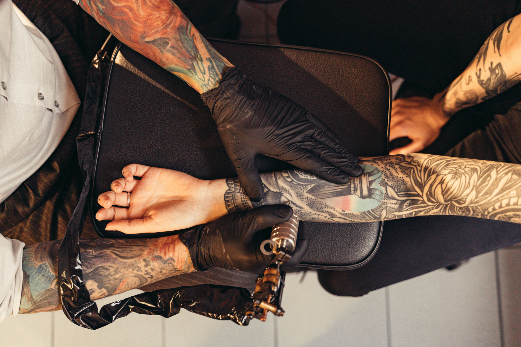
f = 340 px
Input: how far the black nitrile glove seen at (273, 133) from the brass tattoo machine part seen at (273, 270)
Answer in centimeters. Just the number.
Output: 16.5
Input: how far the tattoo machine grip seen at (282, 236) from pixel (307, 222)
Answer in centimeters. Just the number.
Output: 9.6
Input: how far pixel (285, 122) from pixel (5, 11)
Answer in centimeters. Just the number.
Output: 33.9
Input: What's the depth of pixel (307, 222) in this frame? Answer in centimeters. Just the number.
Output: 45.6
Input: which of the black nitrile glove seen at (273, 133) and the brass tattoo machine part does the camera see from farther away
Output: black nitrile glove
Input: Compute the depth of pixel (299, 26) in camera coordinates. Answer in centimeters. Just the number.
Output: 55.4
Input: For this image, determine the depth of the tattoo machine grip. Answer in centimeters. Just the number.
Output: 36.9
